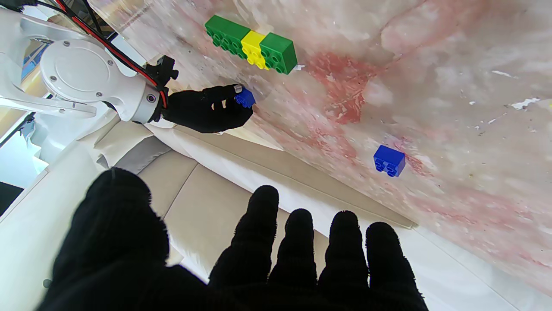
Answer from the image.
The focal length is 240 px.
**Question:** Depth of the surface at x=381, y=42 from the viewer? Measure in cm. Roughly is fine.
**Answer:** 18 centimetres

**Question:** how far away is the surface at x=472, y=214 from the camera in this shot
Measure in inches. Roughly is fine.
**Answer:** 11 inches

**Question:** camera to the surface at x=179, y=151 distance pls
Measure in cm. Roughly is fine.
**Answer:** 78 centimetres

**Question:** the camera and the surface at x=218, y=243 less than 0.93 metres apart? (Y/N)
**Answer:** Y

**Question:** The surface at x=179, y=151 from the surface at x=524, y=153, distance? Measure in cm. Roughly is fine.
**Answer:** 80 centimetres

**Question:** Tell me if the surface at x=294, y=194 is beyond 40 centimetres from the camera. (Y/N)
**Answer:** Y

